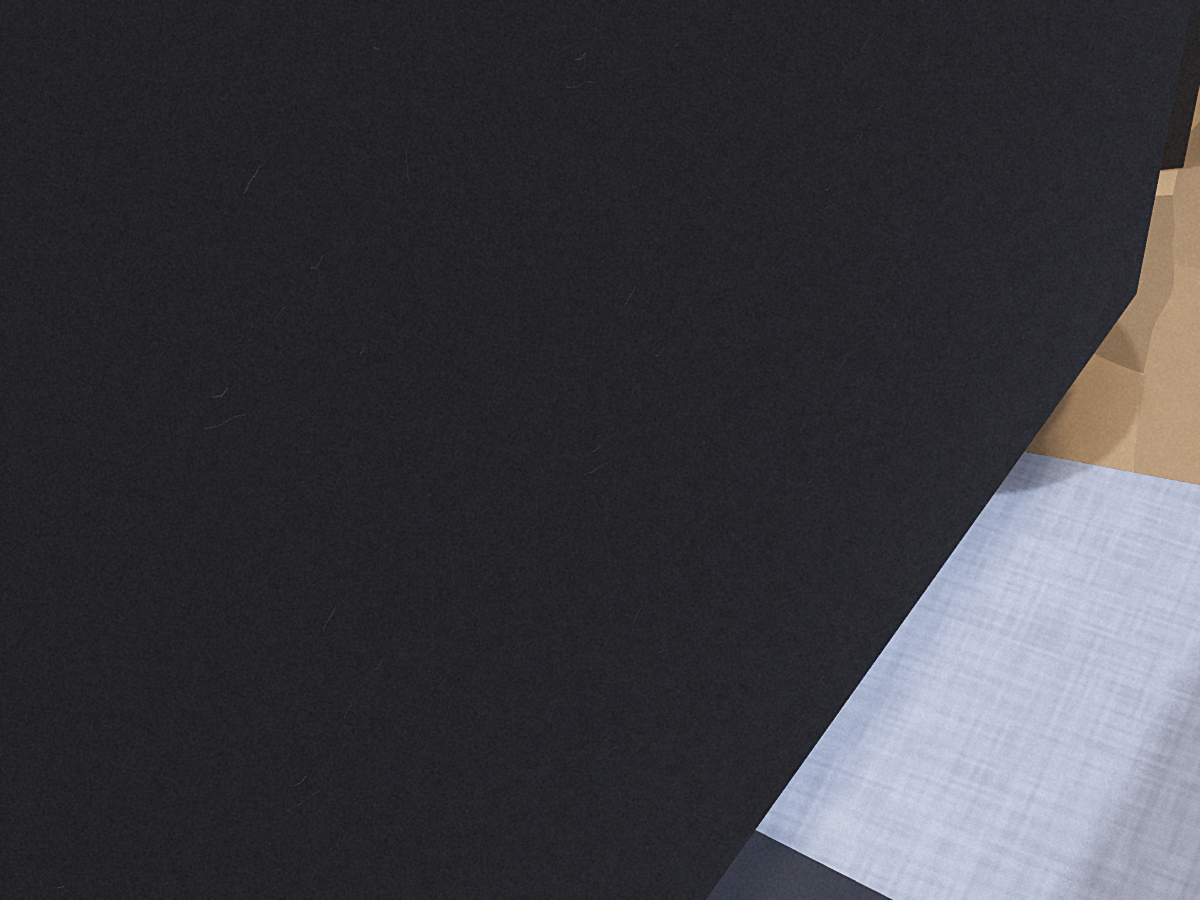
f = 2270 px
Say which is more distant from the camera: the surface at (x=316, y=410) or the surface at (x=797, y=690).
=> the surface at (x=797, y=690)
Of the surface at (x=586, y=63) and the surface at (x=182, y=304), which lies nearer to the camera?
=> the surface at (x=182, y=304)
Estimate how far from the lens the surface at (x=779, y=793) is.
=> 21.2 in
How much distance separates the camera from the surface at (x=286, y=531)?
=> 11.5 in
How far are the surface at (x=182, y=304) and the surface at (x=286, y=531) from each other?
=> 1.9 in
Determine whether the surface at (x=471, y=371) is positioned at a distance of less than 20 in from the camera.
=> yep
